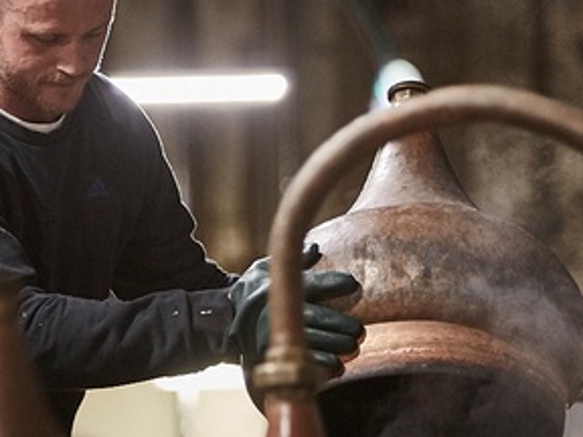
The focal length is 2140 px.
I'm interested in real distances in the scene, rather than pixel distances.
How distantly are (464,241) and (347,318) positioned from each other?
0.14 m

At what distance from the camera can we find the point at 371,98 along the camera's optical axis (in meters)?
12.0

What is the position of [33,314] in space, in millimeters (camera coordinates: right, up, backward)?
(-256, -95, -2135)

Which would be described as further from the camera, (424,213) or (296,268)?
(424,213)

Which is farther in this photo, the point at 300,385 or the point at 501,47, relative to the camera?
the point at 501,47

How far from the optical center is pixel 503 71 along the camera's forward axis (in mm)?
12360

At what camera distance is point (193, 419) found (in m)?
13.0

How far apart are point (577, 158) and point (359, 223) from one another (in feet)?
33.1

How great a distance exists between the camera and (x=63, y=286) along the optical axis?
8.31 ft

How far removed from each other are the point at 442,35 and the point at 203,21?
141 centimetres

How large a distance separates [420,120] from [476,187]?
10.7 metres

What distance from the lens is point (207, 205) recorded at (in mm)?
12430

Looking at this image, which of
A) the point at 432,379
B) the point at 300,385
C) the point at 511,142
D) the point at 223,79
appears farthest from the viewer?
the point at 511,142

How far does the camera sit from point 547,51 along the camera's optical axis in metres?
12.4

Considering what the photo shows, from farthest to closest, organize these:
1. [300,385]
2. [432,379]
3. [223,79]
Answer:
[223,79], [432,379], [300,385]

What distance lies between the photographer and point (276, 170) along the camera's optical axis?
1234 cm

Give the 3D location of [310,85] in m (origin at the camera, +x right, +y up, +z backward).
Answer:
(0.11, 0.77, -12.49)

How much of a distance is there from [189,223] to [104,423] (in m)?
10.2

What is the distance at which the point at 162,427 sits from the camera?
42.2 feet

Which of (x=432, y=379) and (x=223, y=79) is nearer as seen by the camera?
(x=432, y=379)

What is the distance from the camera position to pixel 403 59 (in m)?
12.2

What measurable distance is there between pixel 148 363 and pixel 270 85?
7.74m

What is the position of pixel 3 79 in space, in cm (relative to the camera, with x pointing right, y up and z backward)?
(-33, 16, -246)
